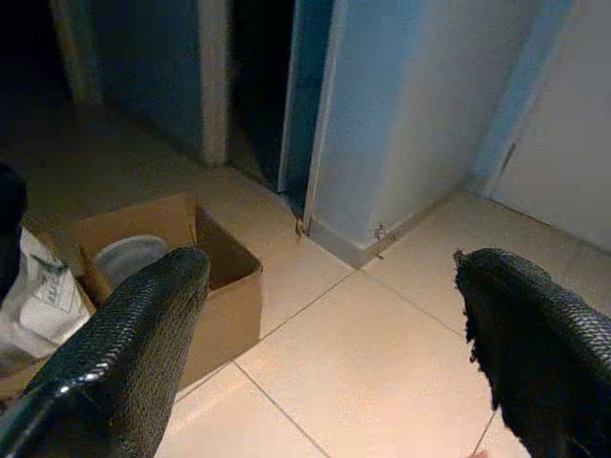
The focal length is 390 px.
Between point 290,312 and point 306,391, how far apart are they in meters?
0.232

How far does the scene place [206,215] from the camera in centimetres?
97.5

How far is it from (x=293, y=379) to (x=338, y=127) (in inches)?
27.47

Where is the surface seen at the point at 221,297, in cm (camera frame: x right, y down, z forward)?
(-17.9, 15.4, 81.9)

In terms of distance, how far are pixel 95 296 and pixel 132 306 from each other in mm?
874

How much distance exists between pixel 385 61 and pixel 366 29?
92 mm

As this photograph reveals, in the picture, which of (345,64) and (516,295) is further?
(345,64)

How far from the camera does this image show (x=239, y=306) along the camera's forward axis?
2.868 feet

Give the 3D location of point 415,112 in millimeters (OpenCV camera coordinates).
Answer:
(299, -305, 1049)

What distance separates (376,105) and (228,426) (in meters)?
0.853

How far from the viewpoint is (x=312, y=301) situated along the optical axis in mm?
1120

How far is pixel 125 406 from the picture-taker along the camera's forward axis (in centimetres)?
6.1

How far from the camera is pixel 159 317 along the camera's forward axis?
2.78 inches

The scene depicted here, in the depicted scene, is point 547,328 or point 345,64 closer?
point 547,328

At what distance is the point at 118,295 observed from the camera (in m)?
0.071

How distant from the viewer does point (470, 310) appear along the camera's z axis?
10.0cm

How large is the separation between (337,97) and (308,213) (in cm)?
41.2

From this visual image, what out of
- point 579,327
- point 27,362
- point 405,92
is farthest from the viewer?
point 405,92

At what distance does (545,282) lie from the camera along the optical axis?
7.3 centimetres

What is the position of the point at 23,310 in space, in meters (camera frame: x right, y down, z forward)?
(-0.491, 0.150, 0.669)

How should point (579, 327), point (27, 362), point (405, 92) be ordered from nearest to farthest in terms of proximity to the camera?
1. point (579, 327)
2. point (27, 362)
3. point (405, 92)

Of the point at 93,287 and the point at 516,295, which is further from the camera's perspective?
the point at 93,287

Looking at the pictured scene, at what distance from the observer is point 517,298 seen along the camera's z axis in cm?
7.8
